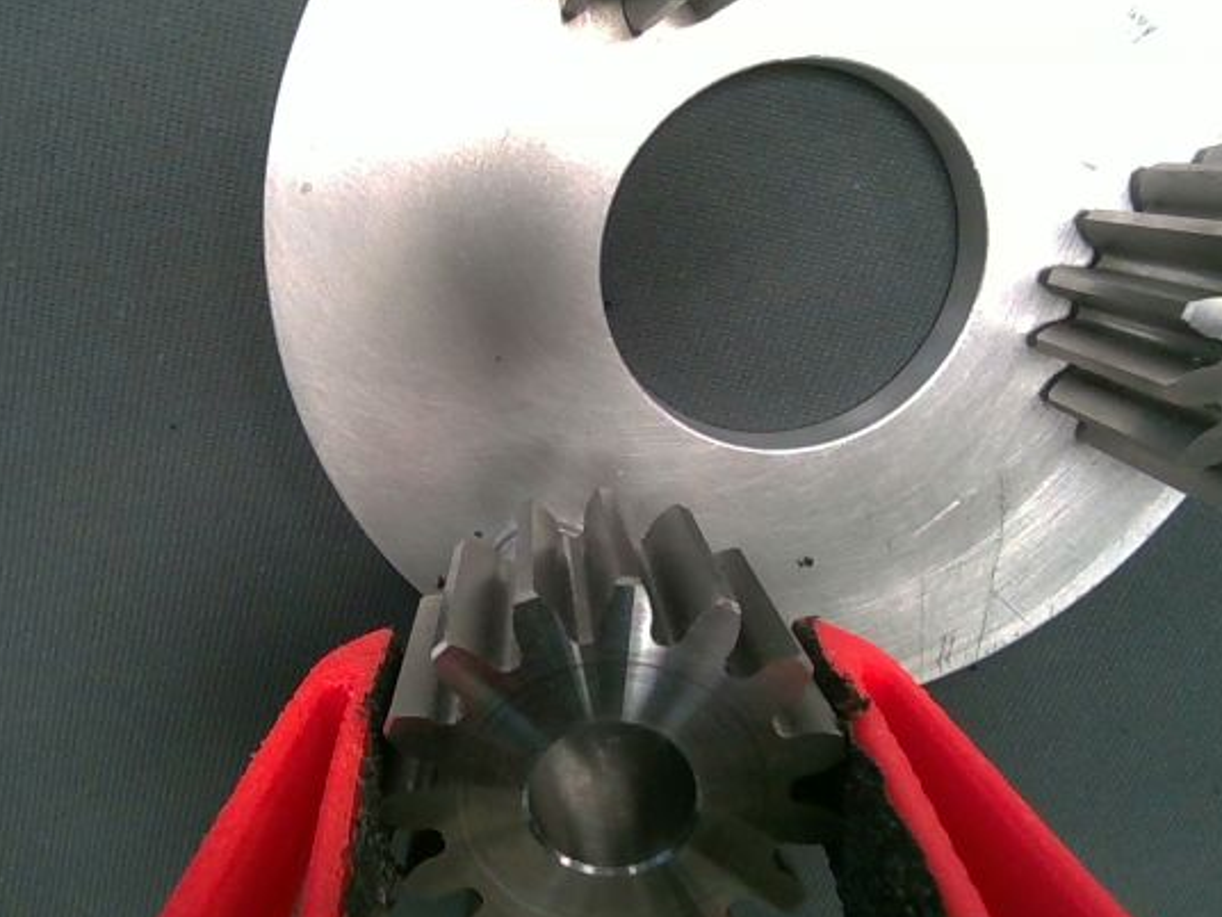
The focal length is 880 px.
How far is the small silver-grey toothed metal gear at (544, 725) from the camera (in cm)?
8.0
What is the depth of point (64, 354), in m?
0.12
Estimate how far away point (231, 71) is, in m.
0.11
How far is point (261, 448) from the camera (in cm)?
12.0
